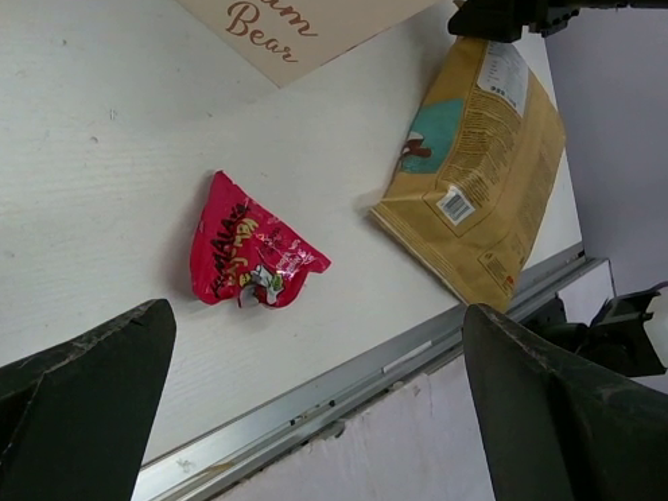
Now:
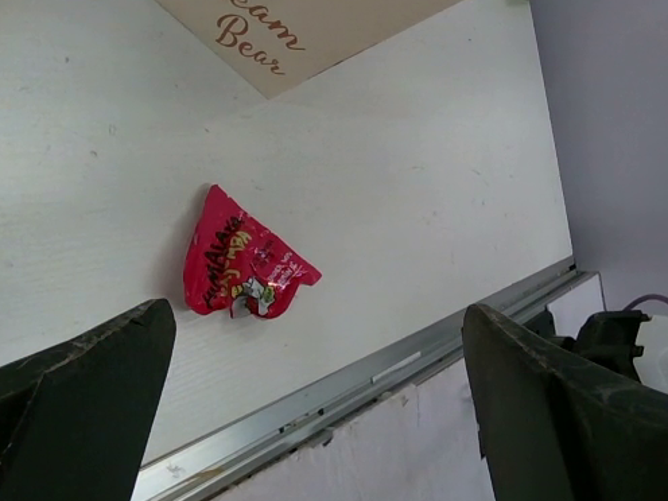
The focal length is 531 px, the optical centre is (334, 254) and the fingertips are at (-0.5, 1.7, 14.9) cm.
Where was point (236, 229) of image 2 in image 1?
[242, 216]
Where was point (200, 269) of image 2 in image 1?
[206, 258]
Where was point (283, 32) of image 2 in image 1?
[295, 19]
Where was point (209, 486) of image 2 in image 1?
[220, 481]
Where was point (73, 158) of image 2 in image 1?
[73, 144]
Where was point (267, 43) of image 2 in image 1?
[278, 30]
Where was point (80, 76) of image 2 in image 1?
[78, 59]
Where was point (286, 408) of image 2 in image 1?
[296, 400]
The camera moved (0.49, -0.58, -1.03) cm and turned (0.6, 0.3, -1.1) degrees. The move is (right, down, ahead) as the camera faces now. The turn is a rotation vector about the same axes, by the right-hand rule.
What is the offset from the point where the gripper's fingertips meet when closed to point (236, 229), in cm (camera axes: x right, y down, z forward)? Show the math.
In image 1: (242, 216)
Lens distortion: small
With the camera's turn undone = (242, 216) rotated by (-0.6, -0.3, 1.1) degrees = (240, 220)
Disparity in y = 220 - 229 = -9 px, too small to triangulate
Estimated depth ≈ 36.4 cm
Right of the camera = (x - centre x) · depth / focal length = (236 - 334) · 36.4 / 531 = -6.7 cm
Down from the camera = (y - centre y) · depth / focal length = (229 - 254) · 36.4 / 531 = -1.7 cm
Offset = (right, down, depth) - fingertips = (-6.7, -1.7, 36.4) - (-0.5, 1.7, 14.9) = (-6.2, -3.4, 21.5) cm
If I closed now, would that point be between the fingertips? no
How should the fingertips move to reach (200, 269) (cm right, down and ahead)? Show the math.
In image 1: (206, 258)
Lens distortion: small
With the camera's turn undone = (206, 258) rotated by (-0.6, -0.3, 1.1) degrees = (203, 261)
Disparity in y = 261 - 269 = -8 px, too small to triangulate
Estimated depth ≈ 33.5 cm
Right of the camera = (x - centre x) · depth / focal length = (200 - 334) · 33.5 / 531 = -8.5 cm
Down from the camera = (y - centre y) · depth / focal length = (269 - 254) · 33.5 / 531 = 0.9 cm
Offset = (right, down, depth) - fingertips = (-8.5, 0.9, 33.5) - (-0.5, 1.7, 14.9) = (-8.0, -0.8, 18.6) cm
If I closed now, would that point be between the fingertips? no
